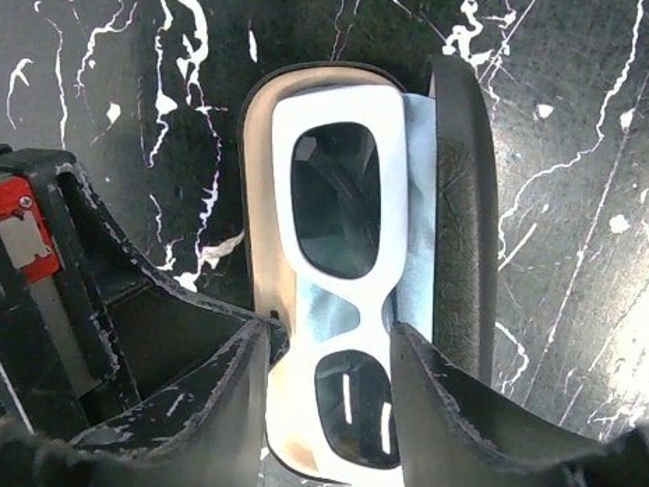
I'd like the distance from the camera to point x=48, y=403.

10.6cm

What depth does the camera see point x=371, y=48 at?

18.8cm

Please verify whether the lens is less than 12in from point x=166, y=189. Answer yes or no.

yes

